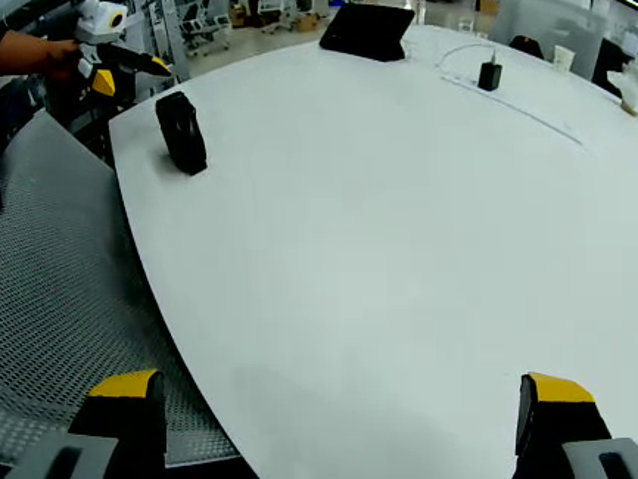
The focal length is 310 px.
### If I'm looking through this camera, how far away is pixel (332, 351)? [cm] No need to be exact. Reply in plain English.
Seen from the camera, pixel (332, 351) lies at a depth of 20cm.

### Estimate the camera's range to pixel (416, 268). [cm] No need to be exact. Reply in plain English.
Pixel (416, 268) lies at roughly 24cm from the camera.

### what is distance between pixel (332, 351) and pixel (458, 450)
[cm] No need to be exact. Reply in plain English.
A straight line from pixel (332, 351) to pixel (458, 450) would be 11cm long.

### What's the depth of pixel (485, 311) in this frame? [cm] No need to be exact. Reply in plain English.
From the viewpoint of this photo, pixel (485, 311) is 21cm away.

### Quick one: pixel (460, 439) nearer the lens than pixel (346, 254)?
yep

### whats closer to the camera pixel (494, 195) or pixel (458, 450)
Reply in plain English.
In this photo, of pixel (494, 195) and pixel (458, 450), the one closer to the camera is pixel (458, 450).

